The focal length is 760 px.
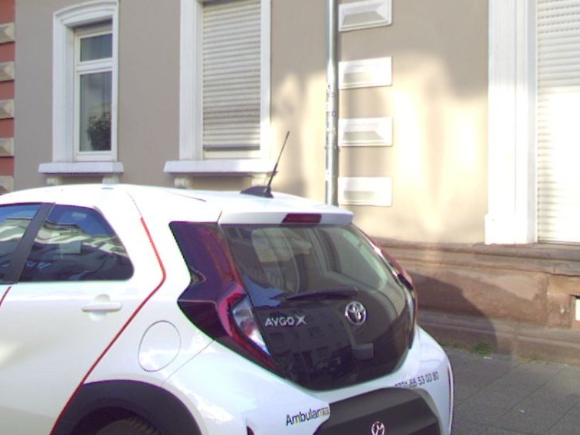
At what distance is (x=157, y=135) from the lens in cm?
891

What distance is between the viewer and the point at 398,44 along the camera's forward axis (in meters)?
6.79

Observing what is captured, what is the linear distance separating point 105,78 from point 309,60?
4.08 metres

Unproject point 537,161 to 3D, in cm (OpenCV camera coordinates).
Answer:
(203, -45, 636)

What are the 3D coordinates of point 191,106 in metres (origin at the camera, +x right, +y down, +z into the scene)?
(-1.13, -1.23, 8.59)

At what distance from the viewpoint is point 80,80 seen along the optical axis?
10.1 meters

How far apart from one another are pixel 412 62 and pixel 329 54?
2.91 feet

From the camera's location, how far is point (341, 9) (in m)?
7.11

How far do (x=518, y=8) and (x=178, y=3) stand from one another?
4082 mm

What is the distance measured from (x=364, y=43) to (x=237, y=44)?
1.92 m

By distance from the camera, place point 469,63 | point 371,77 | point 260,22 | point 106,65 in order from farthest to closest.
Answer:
point 106,65 > point 260,22 > point 371,77 > point 469,63

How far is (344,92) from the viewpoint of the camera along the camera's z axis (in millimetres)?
7337

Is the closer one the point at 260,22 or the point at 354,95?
the point at 354,95

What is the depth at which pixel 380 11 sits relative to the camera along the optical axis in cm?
678

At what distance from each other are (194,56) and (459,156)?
11.5 feet

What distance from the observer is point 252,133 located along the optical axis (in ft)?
27.3

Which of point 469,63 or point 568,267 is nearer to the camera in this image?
point 568,267

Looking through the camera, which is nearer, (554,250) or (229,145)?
(554,250)

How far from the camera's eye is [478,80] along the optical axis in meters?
6.37

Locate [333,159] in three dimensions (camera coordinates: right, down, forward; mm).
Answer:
(407, -544, 7300)

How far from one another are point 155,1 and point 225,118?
1.68m

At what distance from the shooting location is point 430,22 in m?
6.57

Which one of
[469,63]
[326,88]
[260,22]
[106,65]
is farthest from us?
[106,65]
